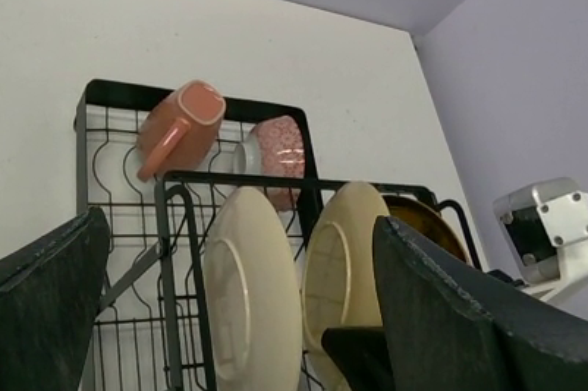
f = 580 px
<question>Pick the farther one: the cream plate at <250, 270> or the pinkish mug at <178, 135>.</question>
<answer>The pinkish mug</answer>
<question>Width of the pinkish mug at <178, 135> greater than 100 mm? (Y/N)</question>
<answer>N</answer>
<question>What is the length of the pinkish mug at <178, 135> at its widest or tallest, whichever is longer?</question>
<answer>119 mm</answer>
